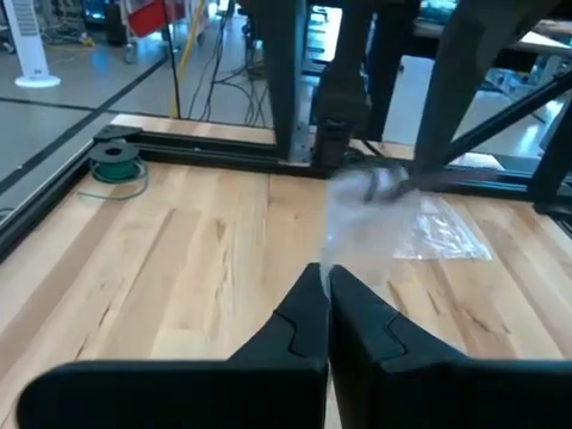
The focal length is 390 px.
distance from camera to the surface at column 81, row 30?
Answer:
4.093m.
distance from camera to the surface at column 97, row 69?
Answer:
3.609m.
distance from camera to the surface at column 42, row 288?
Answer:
0.381m.
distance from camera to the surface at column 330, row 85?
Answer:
0.535m.
